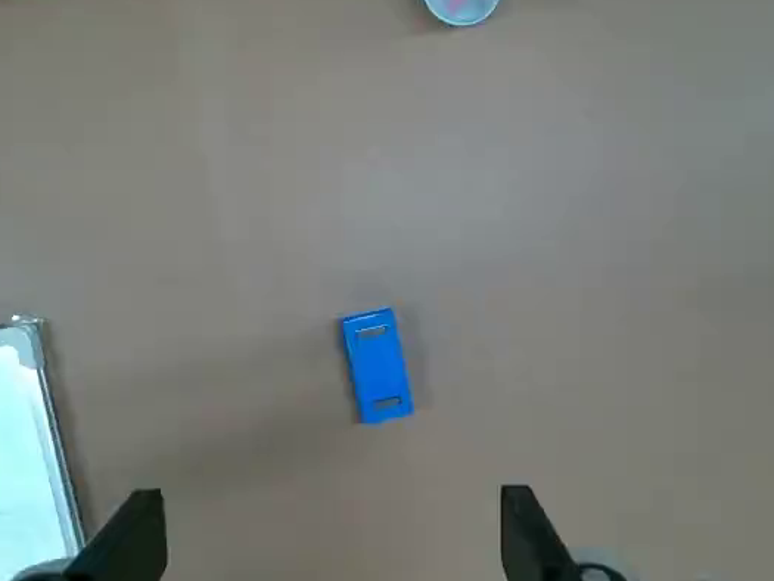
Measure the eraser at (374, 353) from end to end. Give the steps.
Real span ≈ 10.9 cm
Opposite edges: (366, 312), (387, 421)
Apparent span = sqrt((387 - 366)^2 + (421 - 312)^2) = 111 px
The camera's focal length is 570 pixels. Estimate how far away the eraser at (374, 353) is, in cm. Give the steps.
Depth = focal length * real span / apparent span = 570 * 10.9 / 111 = 56.0 cm
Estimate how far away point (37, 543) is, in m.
0.584
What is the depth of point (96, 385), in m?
0.583
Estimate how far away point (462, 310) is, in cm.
59.0
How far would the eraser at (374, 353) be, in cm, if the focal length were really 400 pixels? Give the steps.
Depth = focal length * real span / apparent span = 400 * 10.9 / 111 = 39.3 cm
